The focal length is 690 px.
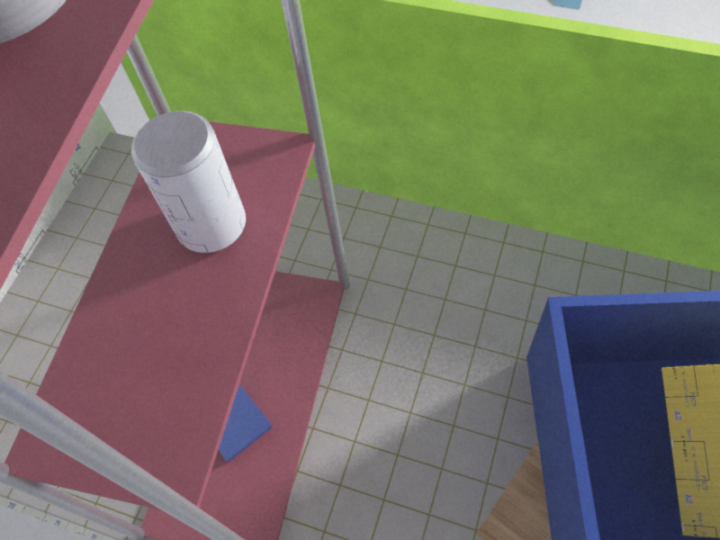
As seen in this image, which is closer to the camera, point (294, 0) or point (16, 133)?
point (16, 133)

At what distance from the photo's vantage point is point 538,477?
815 millimetres

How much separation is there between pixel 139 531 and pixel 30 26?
0.64 m

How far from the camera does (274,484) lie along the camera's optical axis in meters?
0.83

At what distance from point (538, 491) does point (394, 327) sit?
27.3cm

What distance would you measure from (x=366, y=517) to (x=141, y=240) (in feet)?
1.37

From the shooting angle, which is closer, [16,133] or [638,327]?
[16,133]

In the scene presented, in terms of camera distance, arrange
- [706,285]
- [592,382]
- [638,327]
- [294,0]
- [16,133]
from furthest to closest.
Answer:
[706,285]
[592,382]
[638,327]
[294,0]
[16,133]

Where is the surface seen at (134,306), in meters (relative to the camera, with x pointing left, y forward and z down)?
(0.199, 0.606, 0.032)

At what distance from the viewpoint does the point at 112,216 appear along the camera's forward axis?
105.3 centimetres

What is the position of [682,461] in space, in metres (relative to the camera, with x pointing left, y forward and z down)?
(-0.324, 0.690, 0.192)

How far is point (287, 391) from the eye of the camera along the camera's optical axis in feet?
2.90

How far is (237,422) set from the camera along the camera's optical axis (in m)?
0.86

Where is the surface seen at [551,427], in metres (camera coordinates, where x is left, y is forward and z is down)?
(-0.210, 0.757, 0.173)

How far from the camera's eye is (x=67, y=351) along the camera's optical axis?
23.19 inches

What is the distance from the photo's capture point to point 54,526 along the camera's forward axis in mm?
1638

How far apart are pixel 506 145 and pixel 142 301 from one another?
2.030ft

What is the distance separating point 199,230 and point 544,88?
0.53m

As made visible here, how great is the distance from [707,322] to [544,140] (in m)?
0.35

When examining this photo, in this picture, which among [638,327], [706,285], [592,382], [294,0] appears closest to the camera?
[294,0]

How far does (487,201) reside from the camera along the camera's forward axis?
1.15 meters

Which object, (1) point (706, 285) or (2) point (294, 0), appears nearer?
(2) point (294, 0)

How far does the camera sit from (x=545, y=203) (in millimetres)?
1108
